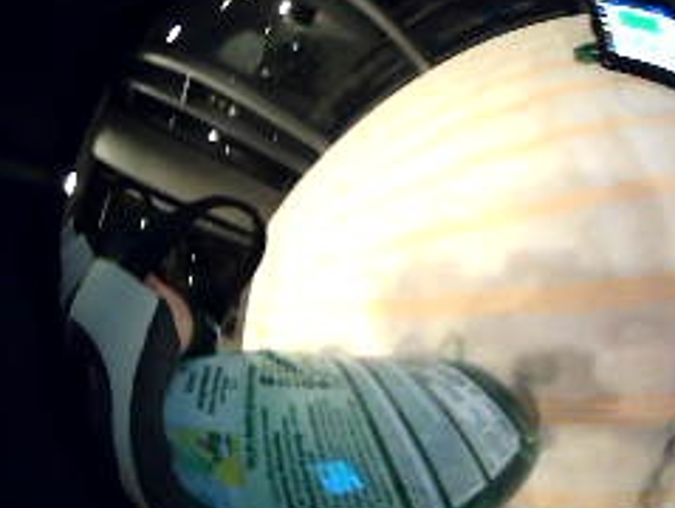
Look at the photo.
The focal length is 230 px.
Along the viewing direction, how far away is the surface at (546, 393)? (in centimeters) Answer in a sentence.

The surface at (546, 393) has a depth from the camera of 7.5 centimeters.

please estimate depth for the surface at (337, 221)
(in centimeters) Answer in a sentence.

The z-distance from the camera to the surface at (337, 221) is 37.7 centimeters.

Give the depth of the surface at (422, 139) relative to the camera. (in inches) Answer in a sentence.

In camera coordinates, the surface at (422, 139) has a depth of 10.3 inches.

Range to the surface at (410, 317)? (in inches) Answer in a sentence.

The z-distance from the camera to the surface at (410, 317) is 7.3 inches.

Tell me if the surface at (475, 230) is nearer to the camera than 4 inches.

No

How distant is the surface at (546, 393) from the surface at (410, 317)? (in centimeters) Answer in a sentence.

Measured in 3D, the distance from the surface at (410, 317) to the surface at (546, 393) is 12.3 centimeters.

